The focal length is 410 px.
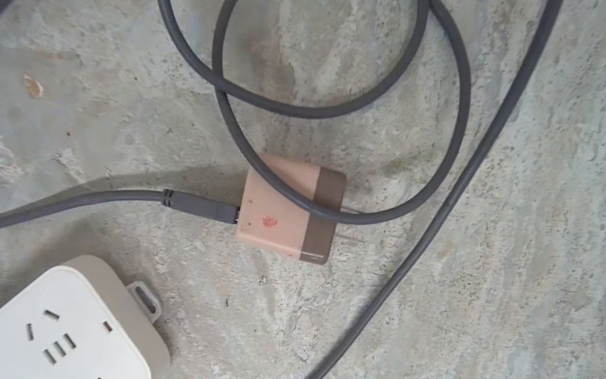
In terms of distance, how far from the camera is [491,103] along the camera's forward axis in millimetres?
217

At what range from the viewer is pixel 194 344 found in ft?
0.691

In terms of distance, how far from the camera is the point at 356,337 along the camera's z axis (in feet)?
0.679

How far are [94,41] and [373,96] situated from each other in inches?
5.62

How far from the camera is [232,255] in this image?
21.2 centimetres

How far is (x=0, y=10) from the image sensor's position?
214 mm

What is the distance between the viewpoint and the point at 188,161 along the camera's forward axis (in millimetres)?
213

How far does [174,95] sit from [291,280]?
4.23 inches

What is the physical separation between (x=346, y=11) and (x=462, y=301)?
0.494 ft

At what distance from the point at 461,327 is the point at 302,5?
0.175 metres

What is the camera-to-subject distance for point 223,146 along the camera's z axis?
0.702 ft

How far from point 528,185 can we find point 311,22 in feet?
0.442

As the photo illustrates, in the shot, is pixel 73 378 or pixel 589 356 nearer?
pixel 73 378

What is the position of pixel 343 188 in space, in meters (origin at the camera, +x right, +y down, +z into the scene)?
(0.019, 0.001, 0.196)

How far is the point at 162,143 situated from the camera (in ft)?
0.701

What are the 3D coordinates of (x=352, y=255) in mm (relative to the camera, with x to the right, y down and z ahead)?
(26, 34, 213)

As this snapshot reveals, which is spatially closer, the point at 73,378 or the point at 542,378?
the point at 73,378

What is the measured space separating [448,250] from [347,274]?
54 millimetres

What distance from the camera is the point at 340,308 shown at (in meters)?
0.212

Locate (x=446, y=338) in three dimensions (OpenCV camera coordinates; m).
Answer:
(0.077, 0.076, 0.212)

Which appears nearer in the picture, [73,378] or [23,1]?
[73,378]
